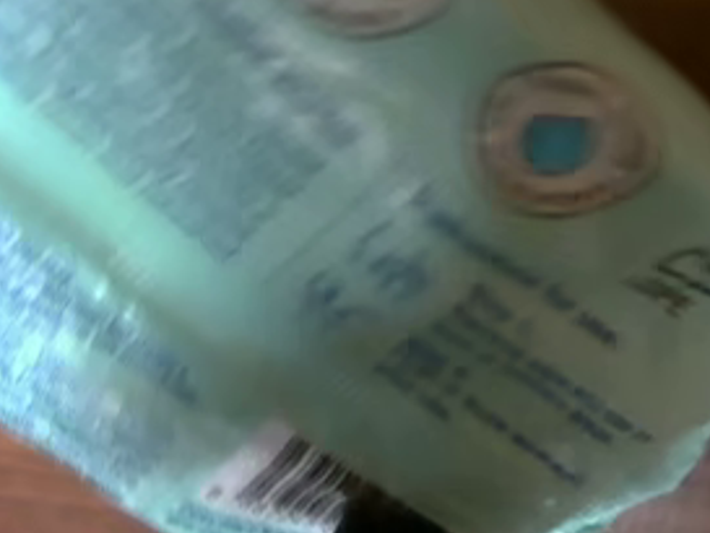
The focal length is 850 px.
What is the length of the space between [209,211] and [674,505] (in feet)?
0.21

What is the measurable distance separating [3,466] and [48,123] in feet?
0.21

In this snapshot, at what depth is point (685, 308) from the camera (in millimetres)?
76

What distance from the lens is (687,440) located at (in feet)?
0.27

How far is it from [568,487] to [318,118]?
0.04 meters

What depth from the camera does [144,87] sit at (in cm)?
7.0

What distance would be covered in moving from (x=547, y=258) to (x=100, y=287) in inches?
1.58

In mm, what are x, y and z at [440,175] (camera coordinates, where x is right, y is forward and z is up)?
(7, 71, 8)

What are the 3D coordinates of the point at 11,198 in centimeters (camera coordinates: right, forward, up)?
(-2.9, 7.4, 0.6)

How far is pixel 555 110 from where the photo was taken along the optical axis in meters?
0.07

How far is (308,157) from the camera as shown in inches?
2.80

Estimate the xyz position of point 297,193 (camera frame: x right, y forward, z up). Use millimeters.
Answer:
(-5, 72, 6)

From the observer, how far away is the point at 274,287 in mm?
76

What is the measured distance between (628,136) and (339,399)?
0.04 metres

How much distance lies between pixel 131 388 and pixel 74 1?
35mm

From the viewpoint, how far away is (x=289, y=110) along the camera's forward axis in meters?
0.07

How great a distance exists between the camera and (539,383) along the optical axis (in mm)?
79

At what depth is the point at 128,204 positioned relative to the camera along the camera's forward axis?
0.07 meters
